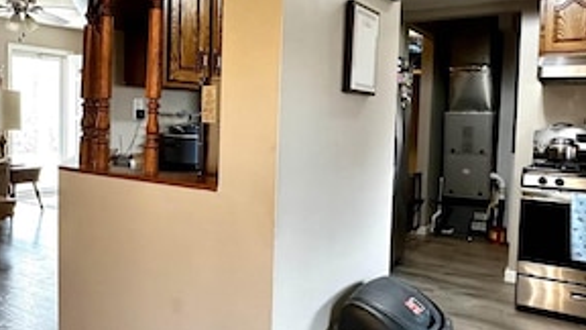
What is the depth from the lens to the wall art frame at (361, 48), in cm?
172.6
